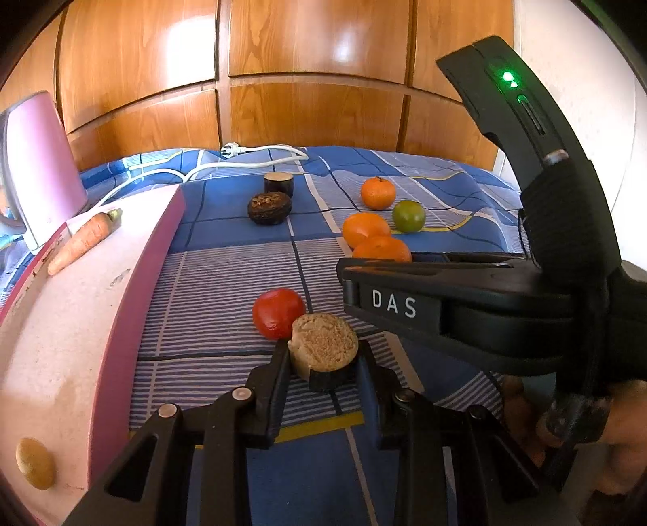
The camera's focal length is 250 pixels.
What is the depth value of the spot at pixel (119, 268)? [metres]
About 0.162 m from the camera.
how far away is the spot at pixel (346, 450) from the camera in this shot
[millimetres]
Looks like 88 mm.
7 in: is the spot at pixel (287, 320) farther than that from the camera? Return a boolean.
false
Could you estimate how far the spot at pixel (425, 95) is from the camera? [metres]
0.421 m.
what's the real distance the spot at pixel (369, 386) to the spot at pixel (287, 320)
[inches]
Roughly 2.1 in in a straight line.
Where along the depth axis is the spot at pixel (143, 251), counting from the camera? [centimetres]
That's 13.1 cm.
